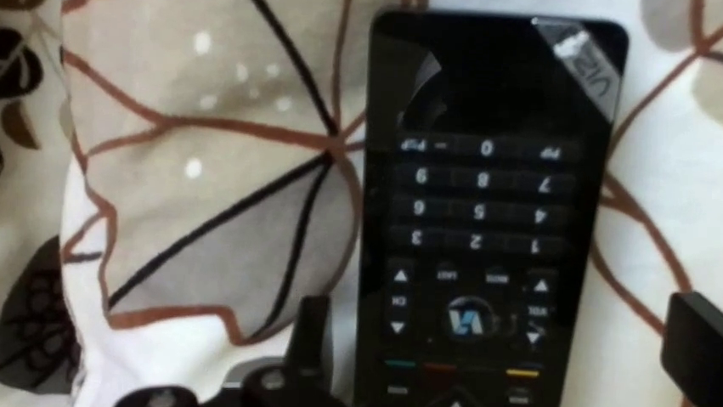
Prompt: Less than 20 cm between the lens and the spot at (474, 181)?
Response: yes

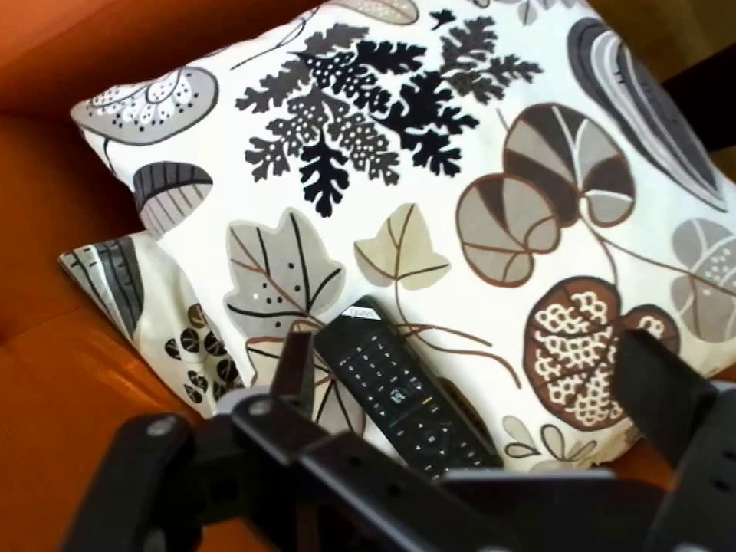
Prompt: Less than 60 cm between the lens and the spot at (64, 522)?
Response: yes

